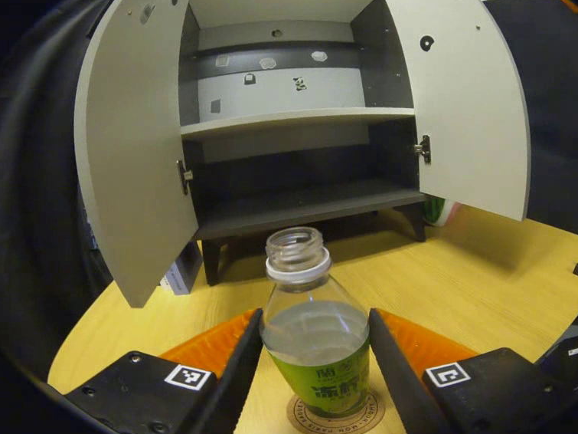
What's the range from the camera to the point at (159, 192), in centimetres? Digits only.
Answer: 25.9
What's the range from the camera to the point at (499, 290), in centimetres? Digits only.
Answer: 27.0
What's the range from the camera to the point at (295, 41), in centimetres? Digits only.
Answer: 54.1
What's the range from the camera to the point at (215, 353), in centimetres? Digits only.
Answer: 9.6
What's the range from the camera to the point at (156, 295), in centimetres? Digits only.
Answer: 42.5
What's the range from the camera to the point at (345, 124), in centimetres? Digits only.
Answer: 60.0
